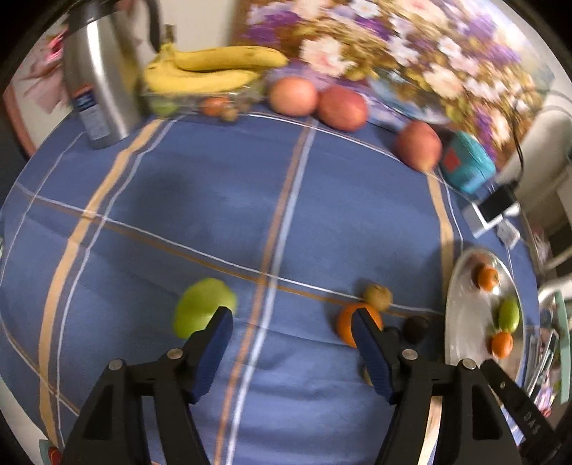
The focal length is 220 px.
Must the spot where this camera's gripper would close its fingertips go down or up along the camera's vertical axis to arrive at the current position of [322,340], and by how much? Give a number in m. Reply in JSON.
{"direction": "down", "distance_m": 0.040}

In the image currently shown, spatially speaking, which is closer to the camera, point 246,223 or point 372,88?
point 246,223

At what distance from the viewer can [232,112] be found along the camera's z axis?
24.7 cm

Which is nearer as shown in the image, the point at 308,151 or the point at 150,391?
the point at 150,391

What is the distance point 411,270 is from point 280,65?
30.8cm

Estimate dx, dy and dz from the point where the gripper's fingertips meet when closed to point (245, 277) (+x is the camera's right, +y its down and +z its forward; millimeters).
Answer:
(-37, -13, 53)

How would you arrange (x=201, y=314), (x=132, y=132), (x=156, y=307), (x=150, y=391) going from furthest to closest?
(x=132, y=132)
(x=156, y=307)
(x=201, y=314)
(x=150, y=391)

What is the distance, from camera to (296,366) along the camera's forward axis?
161mm

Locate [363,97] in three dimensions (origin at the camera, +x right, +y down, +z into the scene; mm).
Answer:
(112, -236, 261)

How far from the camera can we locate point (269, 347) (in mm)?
164

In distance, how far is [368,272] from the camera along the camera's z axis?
0.204 m

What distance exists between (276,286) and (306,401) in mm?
103

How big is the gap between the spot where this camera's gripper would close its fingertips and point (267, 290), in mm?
55

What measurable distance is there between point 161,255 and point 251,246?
0.086 m

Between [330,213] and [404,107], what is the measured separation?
26.8 centimetres

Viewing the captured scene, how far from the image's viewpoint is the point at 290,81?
24.4 centimetres

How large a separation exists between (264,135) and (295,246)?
0.533 feet

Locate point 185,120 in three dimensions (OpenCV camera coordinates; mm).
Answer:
(-154, -194, 254)

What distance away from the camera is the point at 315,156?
255 millimetres

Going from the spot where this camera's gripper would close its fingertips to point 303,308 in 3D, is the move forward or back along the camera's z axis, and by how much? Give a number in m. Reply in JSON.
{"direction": "forward", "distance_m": 0.051}

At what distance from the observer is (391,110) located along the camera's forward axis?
295mm

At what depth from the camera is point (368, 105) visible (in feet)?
0.982

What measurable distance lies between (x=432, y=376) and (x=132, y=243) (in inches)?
9.63

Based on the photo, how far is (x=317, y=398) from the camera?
15.1 cm

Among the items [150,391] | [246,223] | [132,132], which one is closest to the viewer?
[150,391]

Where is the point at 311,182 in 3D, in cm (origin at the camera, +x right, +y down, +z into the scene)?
(2.4, -7.6, 23.5)

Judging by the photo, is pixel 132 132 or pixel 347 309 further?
pixel 132 132
